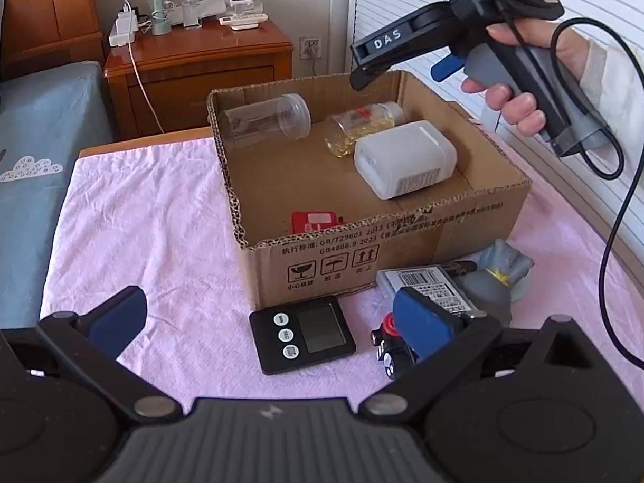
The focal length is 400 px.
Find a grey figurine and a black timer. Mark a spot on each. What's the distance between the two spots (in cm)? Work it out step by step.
Grey figurine: pixel (502, 265), depth ≈ 25.0 cm
Black timer: pixel (308, 332), depth ≈ 27.1 cm
Difference in the image plane ≈ 15.0 cm
Depth difference = 27.1 - 25.0 = 2.1 cm
Straight-line distance = √(difference in the image plane² + depth difference²) = √(15.0² + 2.1²) = 15.1 cm
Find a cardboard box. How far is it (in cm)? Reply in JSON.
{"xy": [440, 222], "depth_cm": 27.5}
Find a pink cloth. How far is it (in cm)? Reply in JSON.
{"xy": [144, 217], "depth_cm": 37.8}
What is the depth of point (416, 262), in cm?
30.0
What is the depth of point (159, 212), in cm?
38.3
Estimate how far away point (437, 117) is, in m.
0.412
